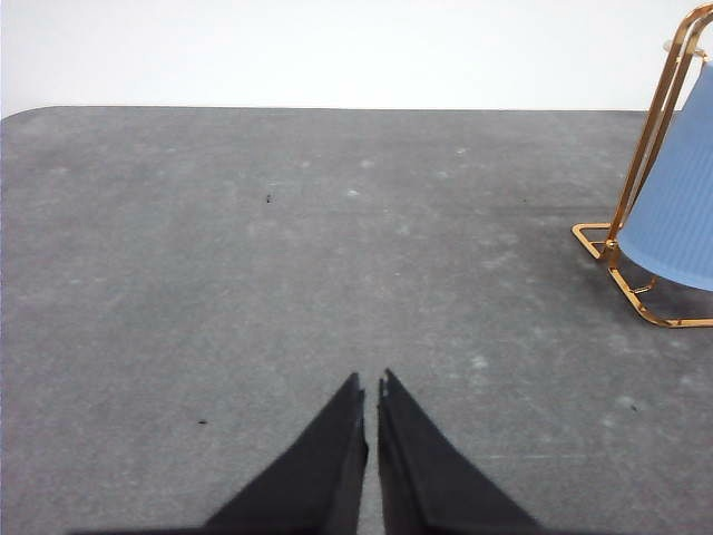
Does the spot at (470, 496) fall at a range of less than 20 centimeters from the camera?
Yes
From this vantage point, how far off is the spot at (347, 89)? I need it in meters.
Along the camera's viewing axis, the spot at (347, 89) is 0.68 meters out.
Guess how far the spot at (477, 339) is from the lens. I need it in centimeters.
The spot at (477, 339) is at a depth of 31 centimeters.
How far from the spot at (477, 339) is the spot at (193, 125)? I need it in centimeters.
Taking depth into account, the spot at (193, 125) and the spot at (477, 339) are 47 centimeters apart.
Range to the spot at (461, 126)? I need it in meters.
The spot at (461, 126) lies at roughly 0.65 meters from the camera.
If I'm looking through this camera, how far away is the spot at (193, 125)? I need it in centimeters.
The spot at (193, 125) is at a depth of 62 centimeters.
